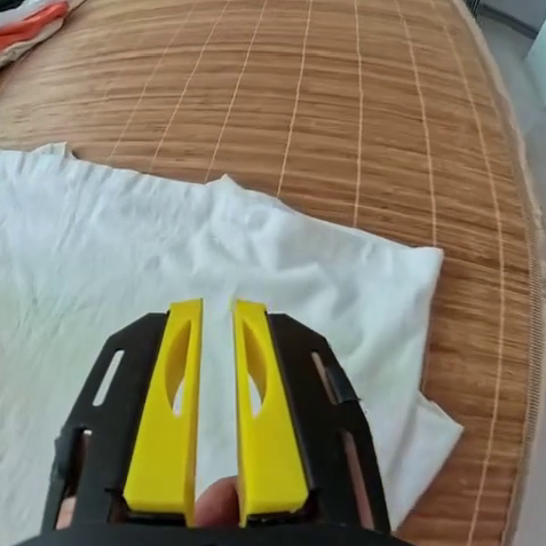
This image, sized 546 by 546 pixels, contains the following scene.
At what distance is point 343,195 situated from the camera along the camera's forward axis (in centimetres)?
31.1

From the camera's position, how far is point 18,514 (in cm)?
16.0

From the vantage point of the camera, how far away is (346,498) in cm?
5.6

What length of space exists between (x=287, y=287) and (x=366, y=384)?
97 mm

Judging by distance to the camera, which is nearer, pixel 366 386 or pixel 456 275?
pixel 366 386

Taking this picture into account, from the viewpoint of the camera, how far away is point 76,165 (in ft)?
1.06

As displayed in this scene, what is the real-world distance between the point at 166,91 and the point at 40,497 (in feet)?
1.59

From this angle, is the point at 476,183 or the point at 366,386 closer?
the point at 366,386

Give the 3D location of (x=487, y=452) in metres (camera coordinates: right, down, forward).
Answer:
(0.190, 0.142, 0.213)

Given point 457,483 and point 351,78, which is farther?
point 351,78

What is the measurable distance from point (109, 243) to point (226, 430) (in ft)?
0.66

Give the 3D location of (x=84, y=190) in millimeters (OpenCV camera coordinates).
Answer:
(-201, -97, 304)

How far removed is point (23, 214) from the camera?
11.42 inches

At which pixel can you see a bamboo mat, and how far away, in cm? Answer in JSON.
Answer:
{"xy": [311, 60], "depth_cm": 39.1}

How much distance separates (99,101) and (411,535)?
2.018 ft

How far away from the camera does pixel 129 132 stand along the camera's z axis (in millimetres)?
357

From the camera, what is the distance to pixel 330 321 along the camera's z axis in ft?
0.81

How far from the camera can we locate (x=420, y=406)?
208mm

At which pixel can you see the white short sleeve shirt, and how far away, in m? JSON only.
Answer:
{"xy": [127, 277], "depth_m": 0.264}
